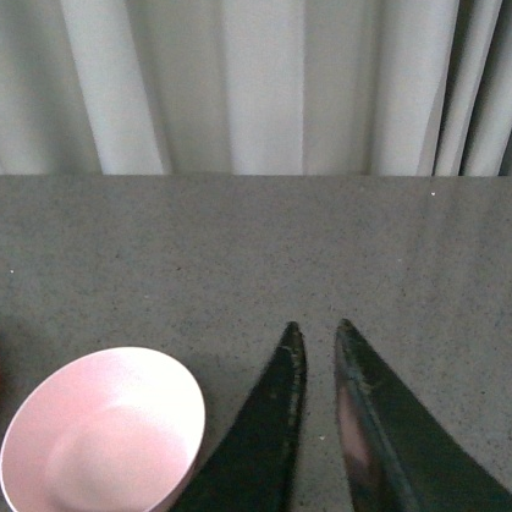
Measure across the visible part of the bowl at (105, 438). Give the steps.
Real span ≈ 12.0 cm
Opposite edges: (7, 429), (203, 429)
Apparent span = 203 − 7 = 196 px
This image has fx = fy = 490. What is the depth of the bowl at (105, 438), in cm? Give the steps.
Depth = focal length × real span ÷ apparent span = 490 × 12.0 ÷ 196 = 30.0 cm
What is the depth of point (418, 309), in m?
0.431
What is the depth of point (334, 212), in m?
0.559
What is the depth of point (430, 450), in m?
0.065
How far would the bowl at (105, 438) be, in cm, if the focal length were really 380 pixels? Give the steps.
Depth = focal length × real span ÷ apparent span = 380 × 12.0 ÷ 196 = 23.3 cm
